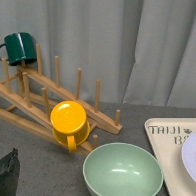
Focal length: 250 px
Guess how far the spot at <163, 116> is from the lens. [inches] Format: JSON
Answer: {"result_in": 26.8}
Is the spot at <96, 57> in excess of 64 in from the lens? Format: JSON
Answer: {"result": false}
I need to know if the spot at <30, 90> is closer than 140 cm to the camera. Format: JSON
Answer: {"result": true}
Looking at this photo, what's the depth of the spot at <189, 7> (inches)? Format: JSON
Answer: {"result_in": 24.0}
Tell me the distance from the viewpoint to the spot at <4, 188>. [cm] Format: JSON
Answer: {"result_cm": 8.3}
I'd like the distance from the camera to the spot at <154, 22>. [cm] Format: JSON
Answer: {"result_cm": 60.4}
